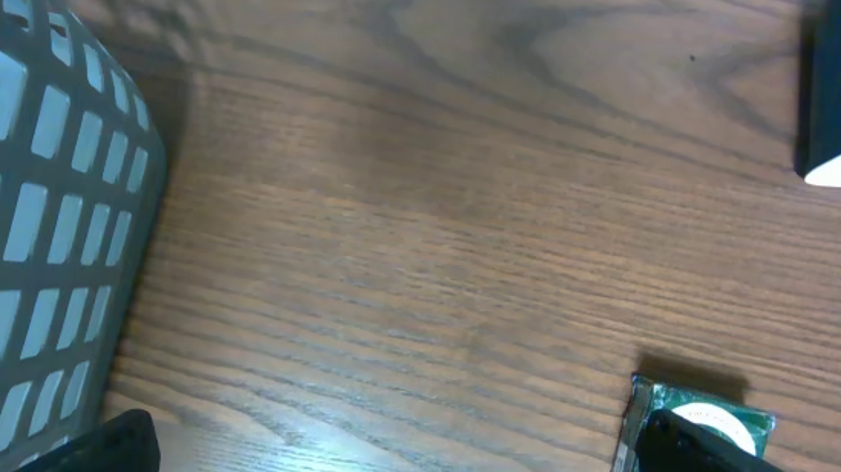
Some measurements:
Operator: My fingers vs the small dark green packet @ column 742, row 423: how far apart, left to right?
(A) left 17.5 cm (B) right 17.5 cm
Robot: (B) right 17.5 cm
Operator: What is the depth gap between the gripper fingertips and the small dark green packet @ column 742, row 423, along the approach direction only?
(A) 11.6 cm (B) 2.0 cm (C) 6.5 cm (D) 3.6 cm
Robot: (A) 11.6 cm
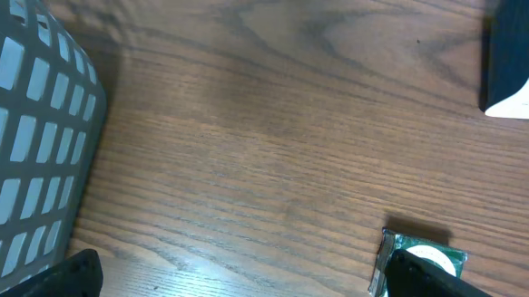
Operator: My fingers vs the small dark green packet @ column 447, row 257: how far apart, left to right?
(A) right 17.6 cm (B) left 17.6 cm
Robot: (A) right 17.6 cm
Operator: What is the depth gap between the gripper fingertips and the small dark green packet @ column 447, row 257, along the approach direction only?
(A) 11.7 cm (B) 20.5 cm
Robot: (A) 11.7 cm
